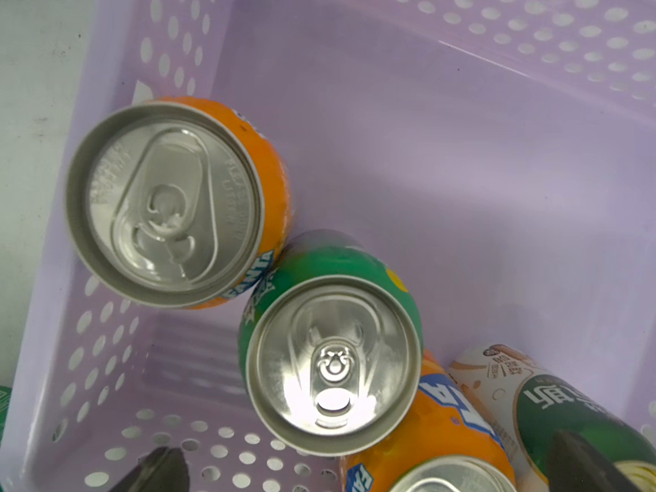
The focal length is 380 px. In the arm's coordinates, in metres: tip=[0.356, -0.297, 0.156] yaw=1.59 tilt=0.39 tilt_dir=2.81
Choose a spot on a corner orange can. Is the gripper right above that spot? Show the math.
Corner orange can: at (177, 182)
Going straight down, the gripper lands at: (334, 408)
Gap right in the picture ≈ -0.045 m
Gap up in the picture ≈ 0.066 m
Picture right, in the arm's axes = (cos(yaw), sin(yaw)) = (cos(1.59), sin(1.59)) = (-0.019, 1.000)
Picture up, in the arm's axes = (-sin(yaw), cos(yaw)) = (-1.000, -0.019)
Move = gap right × picture right + gap up × picture up = -0.045 × (-0.019, 1.000) + 0.066 × (-1.000, -0.019) = (-0.065, -0.046) m
New position = tip + move = (0.356, -0.297) + (-0.065, -0.046) = (0.291, -0.343) m
Distance to move = √((-0.065)² + (-0.046)²) = 0.080 m
Lined up (within 0.02 m)? 0.080 ≥ 0.02, so no
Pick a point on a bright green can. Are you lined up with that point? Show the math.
Bright green can: at (332, 339)
Going straight down, the gripper lands at: (334, 408)
Gap right in the picture ≈ -0.001 m
Gap up in the picture ≈ 0.020 m
Picture right, in the arm's axes = (cos(yaw), sin(yaw)) = (cos(1.59), sin(1.59)) = (-0.019, 1.000)
Picture up, in the arm's axes = (-sin(yaw), cos(yaw)) = (-1.000, -0.019)
Move = gap right × picture right + gap up × picture up = -0.001 × (-0.019, 1.000) + 0.020 × (-1.000, -0.019) = (-0.020, -0.001) m
New position = tip + move = (0.356, -0.297) + (-0.020, -0.001) = (0.336, -0.298) m
Distance to move = √((-0.020)² + (-0.001)²) = 0.02002 m
Lined up (within 0.02 m)? 0.02002 ≥ 0.02, so no
